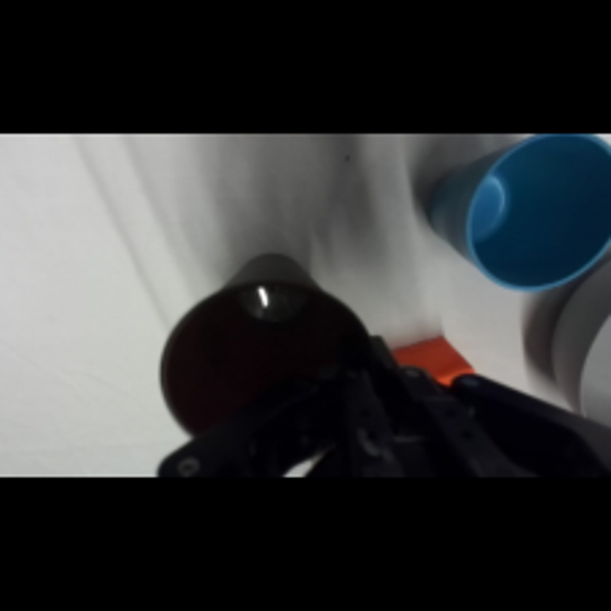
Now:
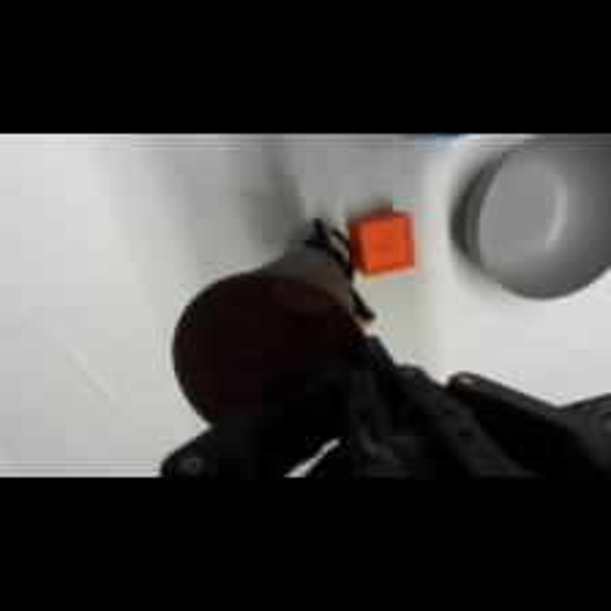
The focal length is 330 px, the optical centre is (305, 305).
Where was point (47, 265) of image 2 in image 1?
[27, 435]
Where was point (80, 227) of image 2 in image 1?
[56, 393]
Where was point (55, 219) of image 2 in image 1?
[27, 387]
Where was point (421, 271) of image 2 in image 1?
hidden
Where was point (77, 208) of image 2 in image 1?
[49, 373]
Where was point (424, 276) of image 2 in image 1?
hidden
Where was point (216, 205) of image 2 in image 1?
hidden
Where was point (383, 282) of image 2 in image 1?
hidden
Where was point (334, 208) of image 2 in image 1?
hidden
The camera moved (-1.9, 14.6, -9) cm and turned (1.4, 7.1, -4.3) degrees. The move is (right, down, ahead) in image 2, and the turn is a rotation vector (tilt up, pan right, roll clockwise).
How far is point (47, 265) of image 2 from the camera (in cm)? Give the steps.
In image 1: (27, 435)
Lens distortion: small
Without the rotation = (27, 435) rotated by (-1.4, -7.1, 4.3) degrees = (-66, 436)
Disparity in y = 436 - 265 = 171 px
Pixels from centre = 436 - 305 = 131 px
Depth = (focal length * move down - pixels from centre * move ahead) / disparity = (330 * 14.6 - 131 * (-9)) / 171 = (4818 - (-1179)) / 171 = 5997 / 171 = 35.1 cm
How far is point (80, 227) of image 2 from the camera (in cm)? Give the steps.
In image 1: (56, 393)
Lens distortion: small
Without the rotation = (56, 393) rotated by (-1.4, -7.1, 4.3) degrees = (-25, 389)
Disparity in y = 389 - 227 = 162 px
Pixels from centre = 389 - 305 = 84 px
Depth = (focal length * move down - pixels from centre * move ahead) / disparity = (330 * 14.6 - 84 * (-9)) / 162 = (4818 - (-756)) / 162 = 5574 / 162 = 34.4 cm
